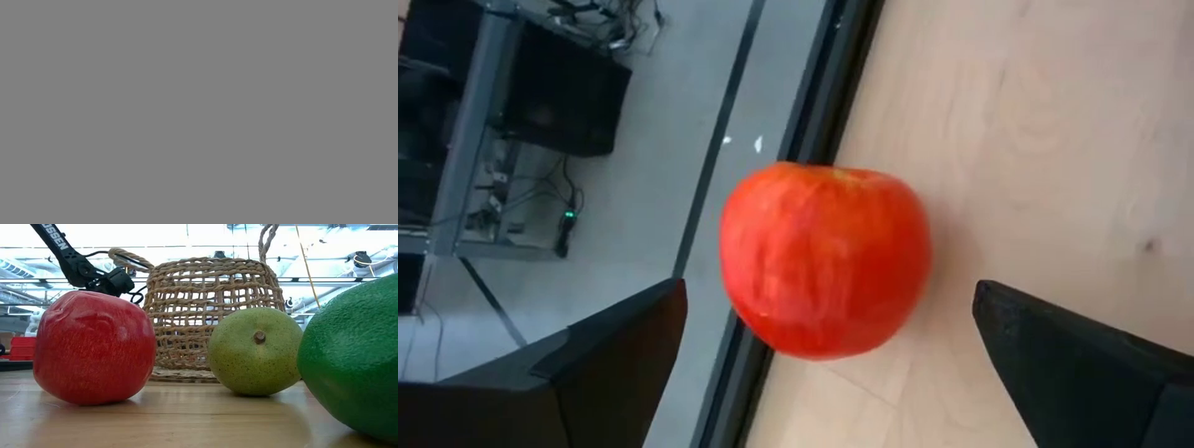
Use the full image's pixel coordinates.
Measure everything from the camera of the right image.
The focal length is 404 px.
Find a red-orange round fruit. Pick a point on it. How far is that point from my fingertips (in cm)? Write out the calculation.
Where the fingertips would meet: at (836, 298), depth ≈ 11.0 cm
Red-orange round fruit: at (824, 260), depth ≈ 11.5 cm
Ahead = object depth − fingertip depth = 11.5 − 11.0 = 0.5 cm
Right of the fingertips ≈ -0.3 cm
Down from the fingertips ≈ -1.0 cm
Distance = √(ahead² + right² + down²) = √(0.5² + (-0.3)² + (-1.0)²) = 1.2 cm
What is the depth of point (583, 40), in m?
1.777
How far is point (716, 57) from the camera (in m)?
1.564
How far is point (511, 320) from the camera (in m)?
2.404
